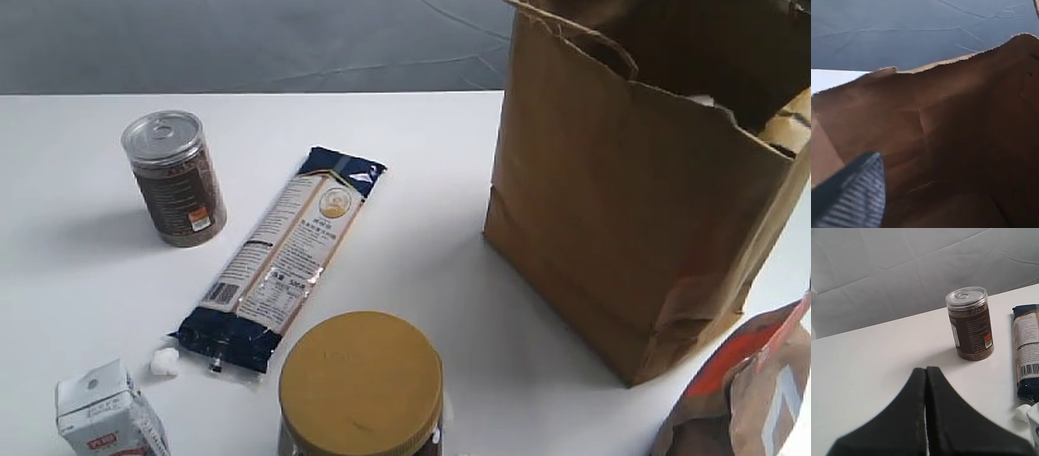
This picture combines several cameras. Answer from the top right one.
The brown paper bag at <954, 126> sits 342 millimeters from the camera.
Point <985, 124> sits 343 millimeters from the camera.
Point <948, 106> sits 318 millimeters from the camera.
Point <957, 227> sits 385 millimeters from the camera.
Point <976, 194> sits 410 millimeters from the camera.
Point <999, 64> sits 287 millimeters from the camera.
